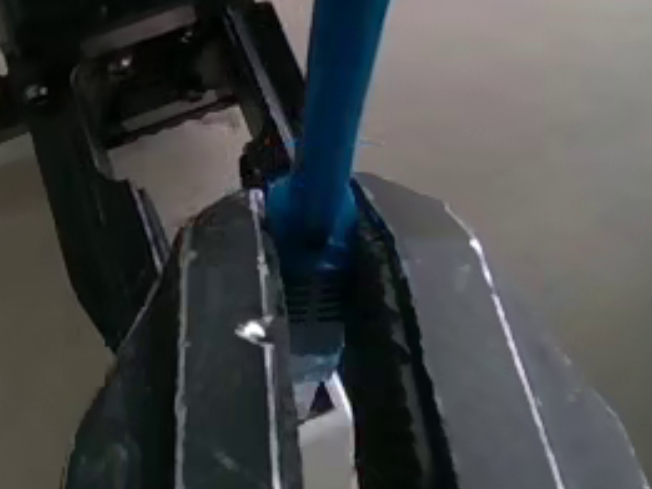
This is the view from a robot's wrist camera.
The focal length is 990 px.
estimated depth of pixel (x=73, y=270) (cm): 15
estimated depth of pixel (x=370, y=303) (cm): 8
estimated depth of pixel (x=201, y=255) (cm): 8
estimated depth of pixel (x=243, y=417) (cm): 6
